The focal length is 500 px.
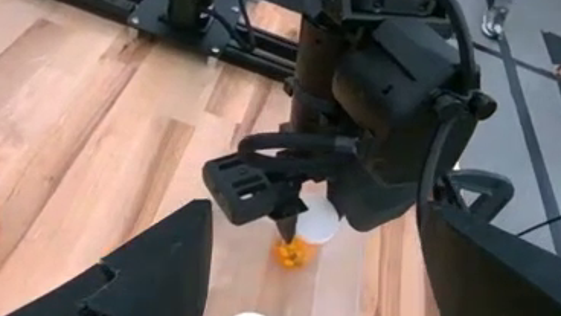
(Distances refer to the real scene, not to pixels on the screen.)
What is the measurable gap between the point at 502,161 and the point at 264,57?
68.49 inches

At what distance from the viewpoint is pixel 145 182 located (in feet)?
1.60

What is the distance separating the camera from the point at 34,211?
43.4 centimetres

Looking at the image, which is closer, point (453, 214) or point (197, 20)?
point (453, 214)

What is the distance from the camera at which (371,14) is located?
26.9 cm

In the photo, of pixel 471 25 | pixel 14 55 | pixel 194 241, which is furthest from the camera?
pixel 471 25

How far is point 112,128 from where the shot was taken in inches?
20.41

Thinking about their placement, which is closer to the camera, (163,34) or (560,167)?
(163,34)

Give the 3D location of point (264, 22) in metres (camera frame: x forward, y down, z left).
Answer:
(0.727, -0.202, 0.024)

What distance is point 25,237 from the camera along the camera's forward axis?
417 millimetres

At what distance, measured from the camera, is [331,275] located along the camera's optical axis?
484 millimetres

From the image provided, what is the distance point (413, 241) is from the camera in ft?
1.78

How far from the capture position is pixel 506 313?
76mm

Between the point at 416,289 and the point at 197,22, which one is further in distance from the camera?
the point at 197,22

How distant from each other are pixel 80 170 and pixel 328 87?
280 millimetres

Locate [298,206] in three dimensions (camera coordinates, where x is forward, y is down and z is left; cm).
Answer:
(38.0, 3.7, -1.3)

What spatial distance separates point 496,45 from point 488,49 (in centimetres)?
11.1

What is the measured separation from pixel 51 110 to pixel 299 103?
0.31 metres

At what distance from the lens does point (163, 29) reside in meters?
0.61

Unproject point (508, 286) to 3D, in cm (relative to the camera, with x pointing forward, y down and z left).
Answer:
(7.6, 1.9, -3.4)

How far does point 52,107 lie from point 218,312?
275 millimetres

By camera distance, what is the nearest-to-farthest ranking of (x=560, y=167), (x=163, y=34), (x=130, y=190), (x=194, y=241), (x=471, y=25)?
(x=194, y=241) → (x=130, y=190) → (x=163, y=34) → (x=560, y=167) → (x=471, y=25)

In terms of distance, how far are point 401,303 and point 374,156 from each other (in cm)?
27.7
